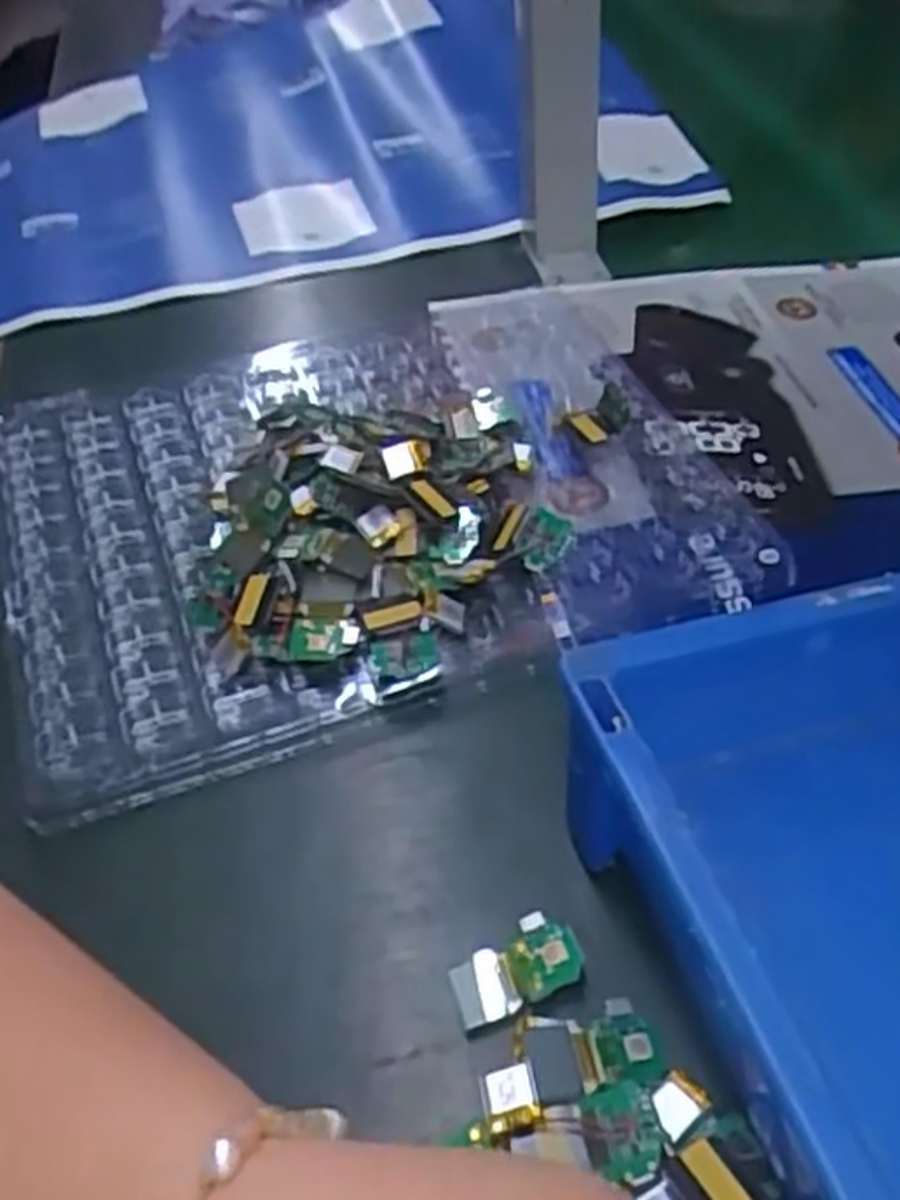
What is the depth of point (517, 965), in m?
0.332
